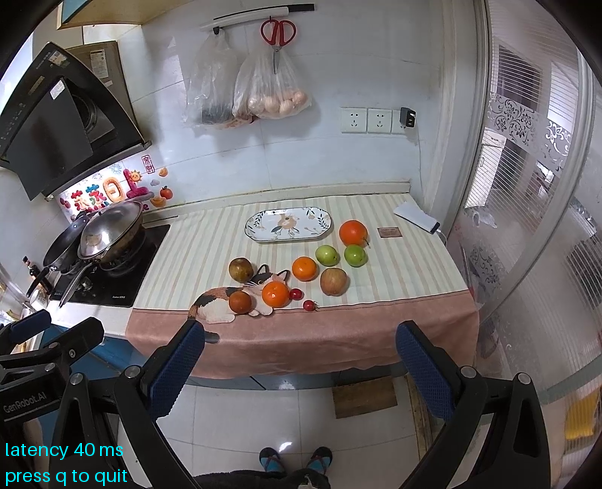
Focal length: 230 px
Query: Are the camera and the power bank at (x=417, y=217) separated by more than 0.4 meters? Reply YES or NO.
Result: YES
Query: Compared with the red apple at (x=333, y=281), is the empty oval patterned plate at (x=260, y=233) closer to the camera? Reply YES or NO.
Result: NO
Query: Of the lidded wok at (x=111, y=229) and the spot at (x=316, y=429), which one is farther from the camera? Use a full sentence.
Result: Between the spot at (x=316, y=429) and the lidded wok at (x=111, y=229), the more distant from the lens is the spot at (x=316, y=429).
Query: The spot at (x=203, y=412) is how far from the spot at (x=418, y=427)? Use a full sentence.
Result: The spot at (x=203, y=412) lies at a distance from the spot at (x=418, y=427) of about 1.168 meters.
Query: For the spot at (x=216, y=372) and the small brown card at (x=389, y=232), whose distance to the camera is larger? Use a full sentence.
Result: Between the spot at (x=216, y=372) and the small brown card at (x=389, y=232), the one lying at greater depth is the small brown card at (x=389, y=232).
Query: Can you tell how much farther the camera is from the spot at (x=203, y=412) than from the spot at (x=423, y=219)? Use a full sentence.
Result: Measured from the camera, the spot at (x=203, y=412) sits behind the spot at (x=423, y=219) by 0.281 meters.
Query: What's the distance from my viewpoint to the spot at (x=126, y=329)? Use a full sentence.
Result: The depth of the spot at (x=126, y=329) is 0.529 meters.
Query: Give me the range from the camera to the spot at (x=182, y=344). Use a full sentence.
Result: The z-distance from the camera to the spot at (x=182, y=344) is 0.088 meters.
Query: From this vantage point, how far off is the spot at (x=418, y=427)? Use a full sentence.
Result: The estimated depth of the spot at (x=418, y=427) from the camera is 0.844 meters.
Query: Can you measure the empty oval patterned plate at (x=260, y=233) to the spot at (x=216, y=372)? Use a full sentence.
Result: The Euclidean distance from the empty oval patterned plate at (x=260, y=233) to the spot at (x=216, y=372) measures 0.462 meters.
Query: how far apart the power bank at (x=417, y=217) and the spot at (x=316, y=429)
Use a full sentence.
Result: A straight line from the power bank at (x=417, y=217) to the spot at (x=316, y=429) would be 1.074 meters long.
